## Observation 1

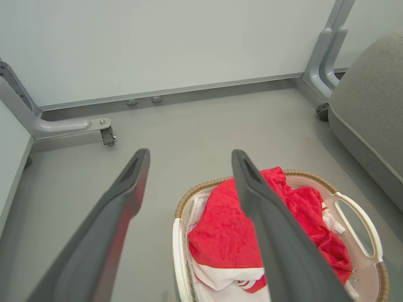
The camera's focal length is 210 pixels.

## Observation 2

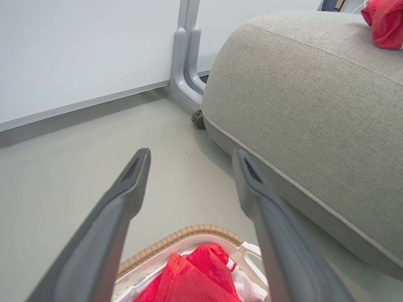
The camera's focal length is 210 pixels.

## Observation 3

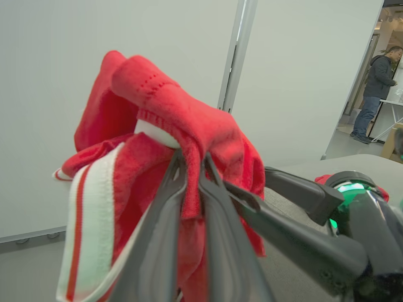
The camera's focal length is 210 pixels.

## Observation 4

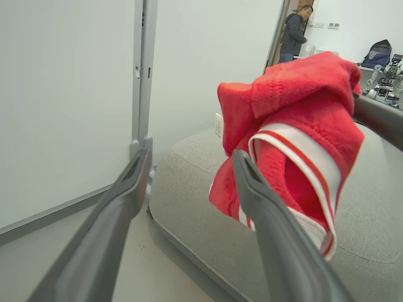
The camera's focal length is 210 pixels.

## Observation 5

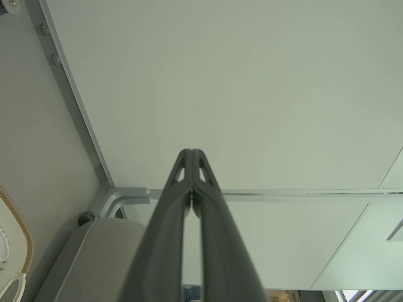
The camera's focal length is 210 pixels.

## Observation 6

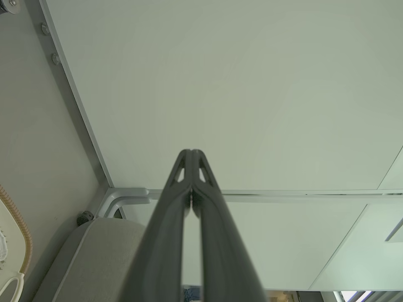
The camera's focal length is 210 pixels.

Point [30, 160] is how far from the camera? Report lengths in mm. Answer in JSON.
{"value_mm": 545}
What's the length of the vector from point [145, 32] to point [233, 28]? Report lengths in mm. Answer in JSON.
{"value_mm": 233}
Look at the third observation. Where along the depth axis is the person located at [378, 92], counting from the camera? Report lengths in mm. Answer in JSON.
{"value_mm": 3124}
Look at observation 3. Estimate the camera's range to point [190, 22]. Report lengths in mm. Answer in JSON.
{"value_mm": 600}
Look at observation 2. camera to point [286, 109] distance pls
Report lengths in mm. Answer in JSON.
{"value_mm": 351}
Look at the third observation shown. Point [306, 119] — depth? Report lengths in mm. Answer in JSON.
{"value_mm": 1179}
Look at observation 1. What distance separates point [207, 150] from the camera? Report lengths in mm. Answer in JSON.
{"value_mm": 619}
